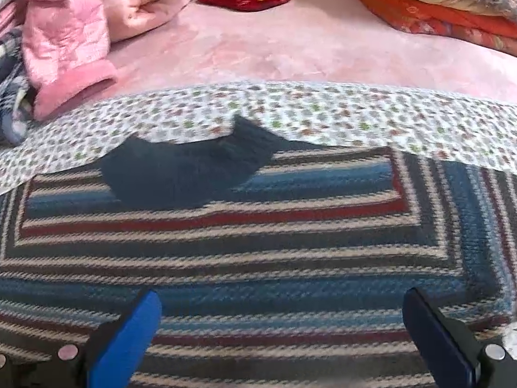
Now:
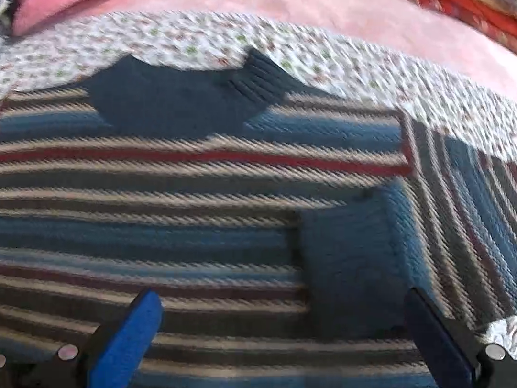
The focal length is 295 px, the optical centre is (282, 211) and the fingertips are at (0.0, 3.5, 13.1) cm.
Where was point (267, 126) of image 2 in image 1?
[258, 186]
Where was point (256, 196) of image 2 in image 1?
[251, 253]
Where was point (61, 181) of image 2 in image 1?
[85, 251]
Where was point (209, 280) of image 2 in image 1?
[209, 330]
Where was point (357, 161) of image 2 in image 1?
[348, 206]
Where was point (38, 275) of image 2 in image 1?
[65, 328]
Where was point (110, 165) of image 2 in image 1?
[125, 235]
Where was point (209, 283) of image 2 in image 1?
[209, 333]
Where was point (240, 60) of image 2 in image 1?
[231, 128]
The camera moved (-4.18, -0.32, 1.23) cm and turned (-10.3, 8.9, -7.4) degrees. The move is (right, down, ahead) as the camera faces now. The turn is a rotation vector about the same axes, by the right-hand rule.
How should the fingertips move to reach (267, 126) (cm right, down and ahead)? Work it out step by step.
Same point in image 1: (258, 186)
Lens distortion: small
Without the rotation = (258, 186) rotated by (10.3, -8.9, 7.4) degrees = (217, 124)
Shift in x = 217 - 267 = -50 px
Pixels from centre = 217 - 282 = -65 px
Depth = (focal length * move right - pixels from centre * move ahead) / shift = (295 * (-4.18) - (-65) * 1.23) / (-50) = (-1233.1 - (-79.95)) / (-50) = -1153.15 / (-50) = 23.1 cm
Right of the camera ≈ -1.2 cm
Down from the camera ≈ -6.9 cm
From the fingertips = (right, down, depth) - fingertips = (-1.2, -6.9, 23.1) - (0.0, 3.5, 13.1) = (-1.2, -10.4, 10.0) cm
Would the fingertips close on that exact spot? no
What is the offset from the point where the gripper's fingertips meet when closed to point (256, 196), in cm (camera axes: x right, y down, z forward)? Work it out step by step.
Same point in image 1: (251, 253)
Lens distortion: small
Without the rotation = (251, 253) rotated by (10.3, -8.9, 7.4) degrees = (202, 193)
Shift in x = 202 - 256 = -54 px
Pixels from centre = 202 - 282 = -80 px
Depth = (focal length * move right - pixels from centre * move ahead) / shift = (295 * (-4.18) - (-80) * 1.23) / (-54) = (-1233.1 - (-98.4)) / (-54) = -1134.7 / (-54) = 21.0 cm
Right of the camera = (x - centre x) * depth / focal length = (256 - 282) * 21.0 / 295 = -1.9 cm
Down from the camera = (y - centre y) * depth / focal length = (196 - 211) * 21.0 / 295 = -1.1 cm
From the fingertips = (right, down, depth) - fingertips = (-1.9, -1.1, 21.0) - (0.0, 3.5, 13.1) = (-1.9, -4.6, 7.9) cm
Would the fingertips close on that exact spot? no
